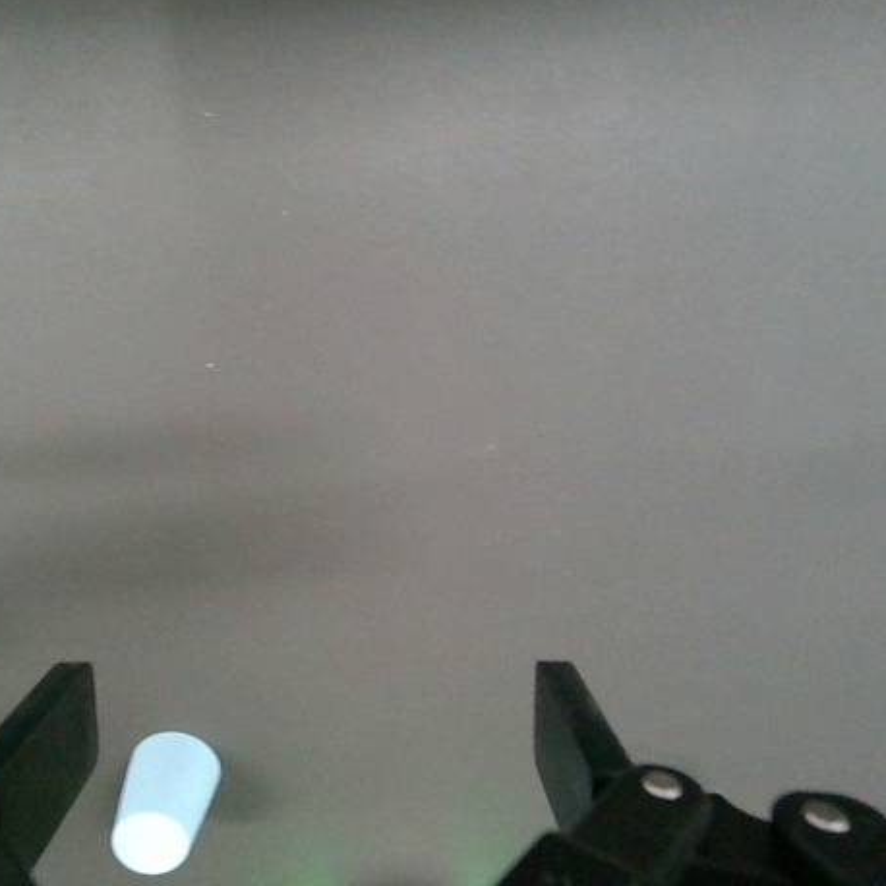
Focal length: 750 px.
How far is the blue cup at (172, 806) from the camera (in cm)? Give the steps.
Real size: about 7.0 cm
Opposite edges: (121, 789), (205, 818)
Apparent size = sqrt((205 - 121)^2 + (818 - 789)^2) = 89 px
Distance from the camera = focal length * real size / apparent size = 750 * 7.0 / 89 = 59.0 cm
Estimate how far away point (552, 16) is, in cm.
48.7
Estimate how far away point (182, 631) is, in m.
0.606
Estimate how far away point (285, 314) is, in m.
0.538
